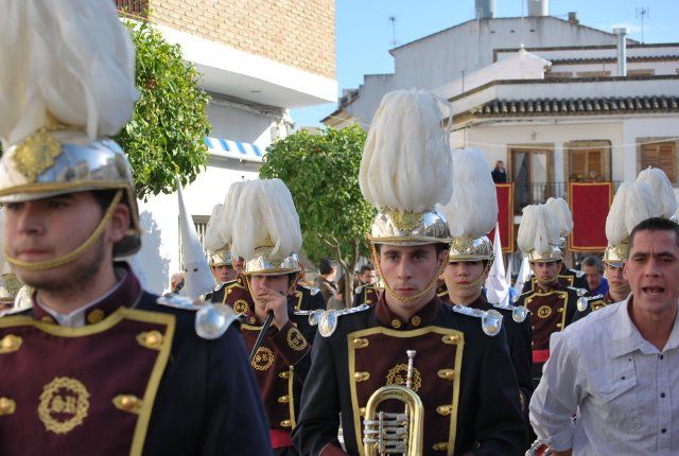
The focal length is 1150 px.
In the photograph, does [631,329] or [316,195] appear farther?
[316,195]

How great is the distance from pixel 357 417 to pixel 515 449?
706 mm

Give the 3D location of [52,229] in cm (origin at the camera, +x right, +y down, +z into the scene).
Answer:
(-75, 0, 301)

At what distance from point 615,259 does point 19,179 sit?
8390 millimetres

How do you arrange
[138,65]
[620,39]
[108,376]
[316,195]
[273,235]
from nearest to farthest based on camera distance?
[108,376], [273,235], [138,65], [316,195], [620,39]

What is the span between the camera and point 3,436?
3062 mm

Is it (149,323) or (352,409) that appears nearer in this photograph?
(149,323)

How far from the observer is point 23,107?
10.5 ft

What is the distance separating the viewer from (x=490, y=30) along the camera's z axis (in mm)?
47375

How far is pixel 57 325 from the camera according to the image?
10.3 feet

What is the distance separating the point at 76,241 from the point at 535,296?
900cm

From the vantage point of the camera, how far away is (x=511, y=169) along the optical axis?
38750 millimetres

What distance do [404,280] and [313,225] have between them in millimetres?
17396

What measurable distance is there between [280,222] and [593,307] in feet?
12.0

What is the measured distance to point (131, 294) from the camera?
10.6 ft

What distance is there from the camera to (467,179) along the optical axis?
869 cm

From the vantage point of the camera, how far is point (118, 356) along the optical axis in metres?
3.11

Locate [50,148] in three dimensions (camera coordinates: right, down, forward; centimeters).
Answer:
(-77, -21, 308)

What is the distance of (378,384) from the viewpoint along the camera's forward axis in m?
5.14

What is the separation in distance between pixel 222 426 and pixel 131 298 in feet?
1.48

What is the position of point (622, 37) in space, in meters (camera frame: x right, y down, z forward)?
(10.23, -6.89, 41.66)

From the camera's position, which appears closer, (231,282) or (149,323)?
(149,323)

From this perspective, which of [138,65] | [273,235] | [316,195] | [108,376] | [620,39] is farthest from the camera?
[620,39]
